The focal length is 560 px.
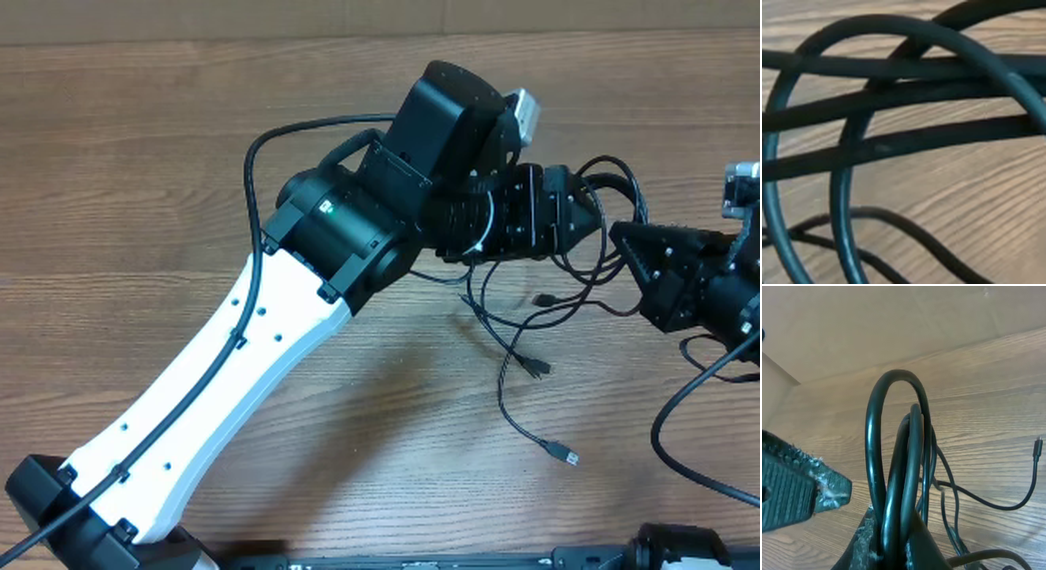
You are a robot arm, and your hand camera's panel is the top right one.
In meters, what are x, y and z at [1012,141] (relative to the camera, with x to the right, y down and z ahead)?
(0.109, -0.001, 0.563)

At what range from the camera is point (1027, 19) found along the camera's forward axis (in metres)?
0.587

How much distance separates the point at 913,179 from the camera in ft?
1.601

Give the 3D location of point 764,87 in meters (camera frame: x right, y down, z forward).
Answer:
(-0.090, -0.036, 0.418)

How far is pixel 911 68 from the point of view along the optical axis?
12.0cm

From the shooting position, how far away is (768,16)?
16.65 inches

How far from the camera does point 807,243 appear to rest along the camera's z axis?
429 mm

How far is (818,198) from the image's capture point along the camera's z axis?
436 millimetres

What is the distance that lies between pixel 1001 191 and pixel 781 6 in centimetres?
25.8

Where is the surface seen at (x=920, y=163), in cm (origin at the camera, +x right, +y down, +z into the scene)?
(1.6, 1.9, 49.4)

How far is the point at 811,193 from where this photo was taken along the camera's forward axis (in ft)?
1.422

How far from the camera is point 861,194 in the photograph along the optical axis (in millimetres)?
458

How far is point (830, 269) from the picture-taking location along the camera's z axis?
439 mm
